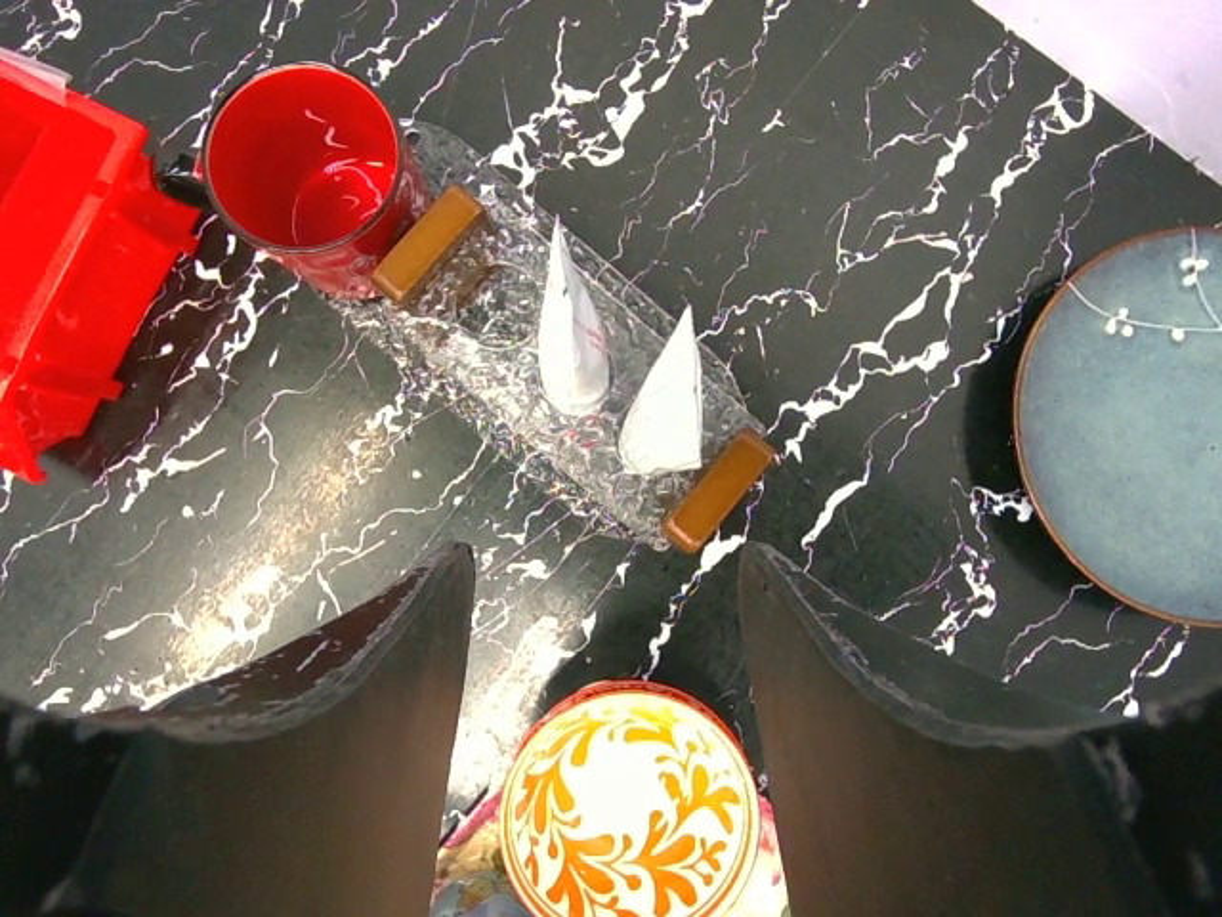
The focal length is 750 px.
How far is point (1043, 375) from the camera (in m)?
0.398
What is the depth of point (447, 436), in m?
0.410
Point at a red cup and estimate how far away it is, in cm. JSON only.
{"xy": [312, 172], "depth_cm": 39.8}
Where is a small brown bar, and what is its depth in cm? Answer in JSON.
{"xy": [736, 469], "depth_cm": 32.9}
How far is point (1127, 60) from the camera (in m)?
0.403
